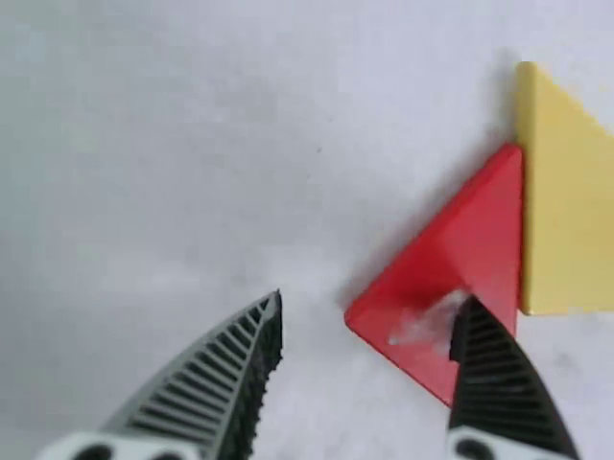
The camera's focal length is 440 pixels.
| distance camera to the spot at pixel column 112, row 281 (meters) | 0.119 |
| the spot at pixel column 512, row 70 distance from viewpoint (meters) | 0.099 |
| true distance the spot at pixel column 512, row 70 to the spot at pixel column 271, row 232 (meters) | 0.068 |
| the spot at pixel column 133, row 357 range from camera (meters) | 0.127 |
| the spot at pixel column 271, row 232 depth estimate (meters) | 0.113 |
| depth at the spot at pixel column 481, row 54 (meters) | 0.098 |
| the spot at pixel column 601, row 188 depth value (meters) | 0.101 |
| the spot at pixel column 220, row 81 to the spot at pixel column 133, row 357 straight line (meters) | 0.082 |
